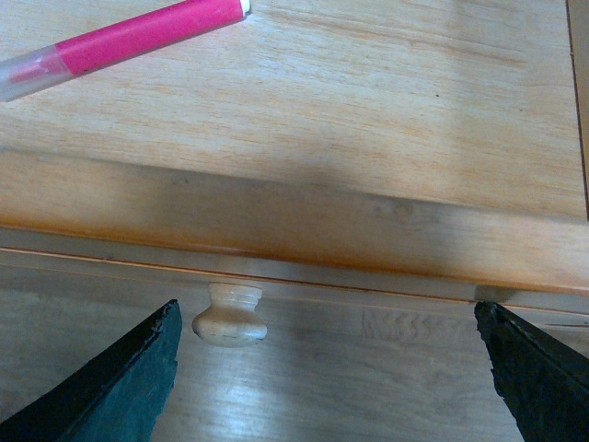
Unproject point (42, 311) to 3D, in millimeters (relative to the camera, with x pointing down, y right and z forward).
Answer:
(102, -299, 430)

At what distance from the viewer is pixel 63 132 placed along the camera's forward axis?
0.498 feet

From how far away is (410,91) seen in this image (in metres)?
0.179

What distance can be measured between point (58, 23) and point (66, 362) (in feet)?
1.262

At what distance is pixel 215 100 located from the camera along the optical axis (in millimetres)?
162

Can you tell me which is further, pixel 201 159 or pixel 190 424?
pixel 190 424

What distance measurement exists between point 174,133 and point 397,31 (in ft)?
0.414

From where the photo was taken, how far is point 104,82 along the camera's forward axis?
0.161 m

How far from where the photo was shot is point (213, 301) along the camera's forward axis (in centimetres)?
9.3

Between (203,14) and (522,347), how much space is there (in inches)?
6.81

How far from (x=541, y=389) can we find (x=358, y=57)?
158mm

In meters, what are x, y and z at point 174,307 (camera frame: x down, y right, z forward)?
(0.021, -0.031, 0.093)

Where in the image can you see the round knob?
(231,316)

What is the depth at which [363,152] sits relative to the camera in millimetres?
163

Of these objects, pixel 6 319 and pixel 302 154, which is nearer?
pixel 302 154

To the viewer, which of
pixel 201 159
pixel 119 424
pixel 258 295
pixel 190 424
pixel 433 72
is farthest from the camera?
pixel 190 424

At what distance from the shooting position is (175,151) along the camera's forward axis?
0.497ft

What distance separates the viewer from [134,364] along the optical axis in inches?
2.93

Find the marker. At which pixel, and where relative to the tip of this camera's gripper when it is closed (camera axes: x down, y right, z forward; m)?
(139,35), offset (-0.106, -0.076, 0.058)
